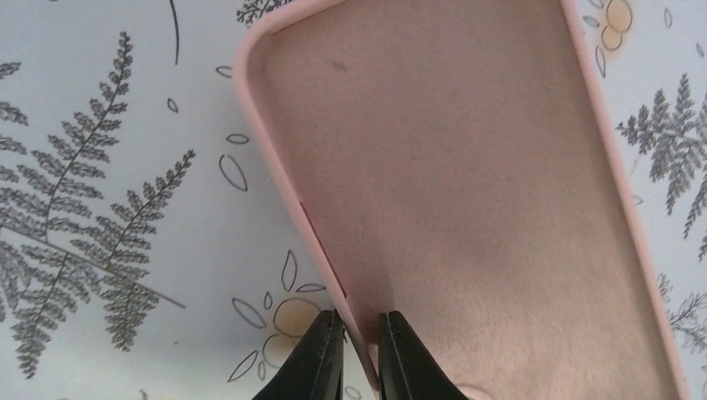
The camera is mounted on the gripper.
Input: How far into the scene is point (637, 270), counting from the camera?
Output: 4.8in.
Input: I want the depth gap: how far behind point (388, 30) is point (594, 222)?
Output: 0.9in.
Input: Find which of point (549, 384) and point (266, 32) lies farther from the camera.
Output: Point (549, 384).
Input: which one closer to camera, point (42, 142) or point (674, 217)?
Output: Point (42, 142).
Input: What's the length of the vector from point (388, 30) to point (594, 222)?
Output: 3.4in.
